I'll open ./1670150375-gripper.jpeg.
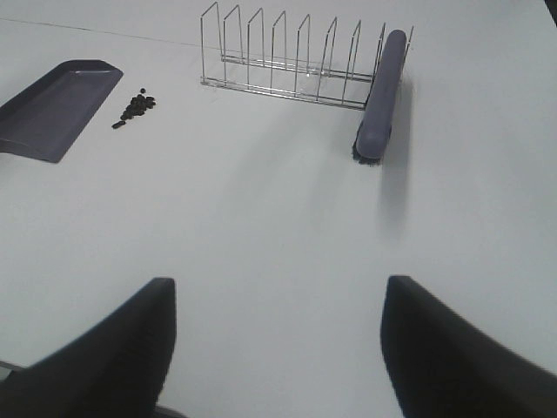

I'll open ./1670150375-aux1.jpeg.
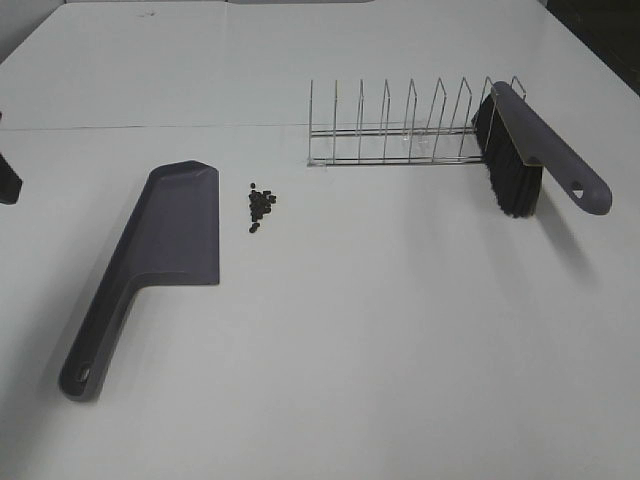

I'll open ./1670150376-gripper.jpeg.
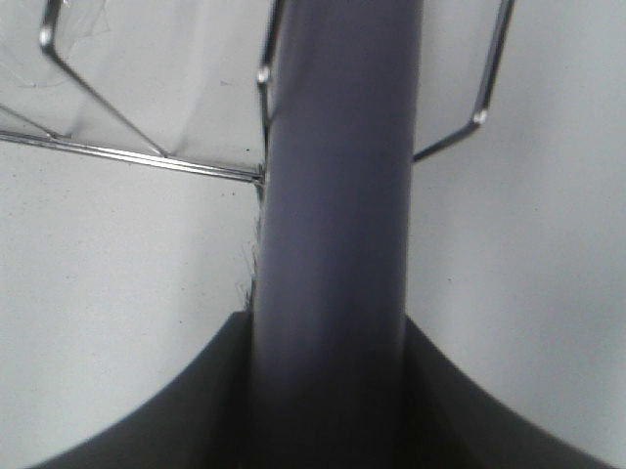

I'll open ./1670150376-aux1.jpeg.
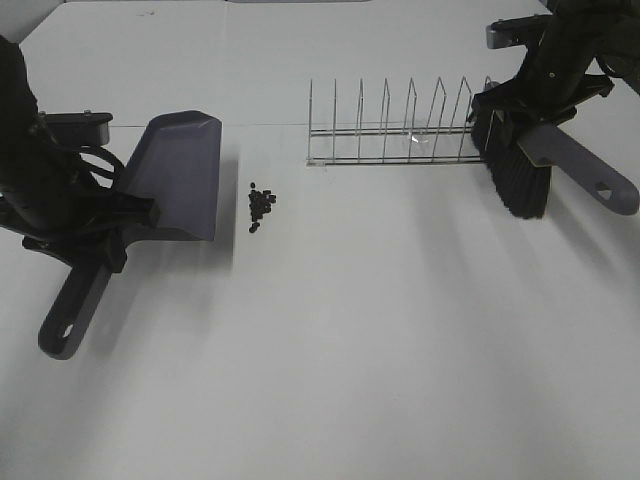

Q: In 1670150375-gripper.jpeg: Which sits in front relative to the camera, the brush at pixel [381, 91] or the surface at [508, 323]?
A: surface at [508, 323]
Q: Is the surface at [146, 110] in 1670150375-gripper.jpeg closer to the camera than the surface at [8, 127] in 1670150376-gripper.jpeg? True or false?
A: false
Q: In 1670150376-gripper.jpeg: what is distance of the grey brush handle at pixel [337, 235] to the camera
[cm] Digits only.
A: 9.5
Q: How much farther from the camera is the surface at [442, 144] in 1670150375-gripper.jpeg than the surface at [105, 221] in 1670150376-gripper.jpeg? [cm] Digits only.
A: 39.6
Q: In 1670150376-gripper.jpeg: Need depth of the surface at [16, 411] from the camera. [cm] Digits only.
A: 18.3
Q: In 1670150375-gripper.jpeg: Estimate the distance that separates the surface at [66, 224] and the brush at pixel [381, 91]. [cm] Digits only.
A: 37.4
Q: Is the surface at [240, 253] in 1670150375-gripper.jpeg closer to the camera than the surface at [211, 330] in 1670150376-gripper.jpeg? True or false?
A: false
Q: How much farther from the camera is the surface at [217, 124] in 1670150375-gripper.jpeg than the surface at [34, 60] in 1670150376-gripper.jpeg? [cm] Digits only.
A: 41.8
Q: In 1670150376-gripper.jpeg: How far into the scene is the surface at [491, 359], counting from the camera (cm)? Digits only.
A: 19.6
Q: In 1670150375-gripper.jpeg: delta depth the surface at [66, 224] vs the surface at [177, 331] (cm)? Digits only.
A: 8.4
